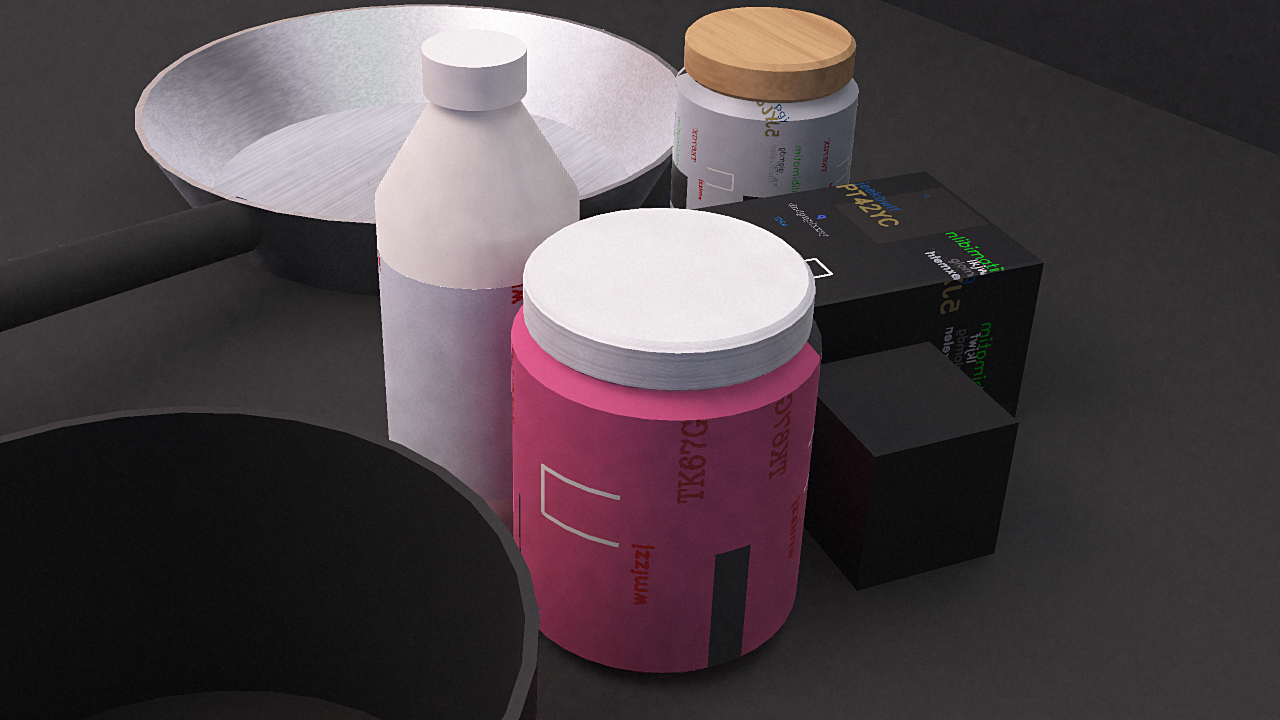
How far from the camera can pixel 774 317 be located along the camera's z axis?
0.416m

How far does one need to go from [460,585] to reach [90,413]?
0.235 m

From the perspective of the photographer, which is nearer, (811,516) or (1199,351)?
(811,516)

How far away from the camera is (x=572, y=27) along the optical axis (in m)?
0.785

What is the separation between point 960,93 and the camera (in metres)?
0.843

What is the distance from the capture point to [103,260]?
550mm

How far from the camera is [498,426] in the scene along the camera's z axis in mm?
492

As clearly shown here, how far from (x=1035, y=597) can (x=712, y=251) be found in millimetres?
154

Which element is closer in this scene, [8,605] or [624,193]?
[8,605]

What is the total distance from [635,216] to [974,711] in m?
0.170

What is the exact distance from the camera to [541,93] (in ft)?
2.594

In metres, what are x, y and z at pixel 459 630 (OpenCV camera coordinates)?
(-0.045, 0.067, 0.397)

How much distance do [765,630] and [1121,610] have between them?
11.5cm

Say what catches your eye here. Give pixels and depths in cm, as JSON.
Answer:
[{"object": "bottle", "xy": [464, 256], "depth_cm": 46.0}, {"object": "pan", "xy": [336, 143], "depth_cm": 75.6}]

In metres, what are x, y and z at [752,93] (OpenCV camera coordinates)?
(0.041, -0.097, 0.584)

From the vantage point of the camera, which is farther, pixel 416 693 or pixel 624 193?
pixel 624 193

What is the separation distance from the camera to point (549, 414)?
1.393ft

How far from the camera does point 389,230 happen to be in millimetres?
469
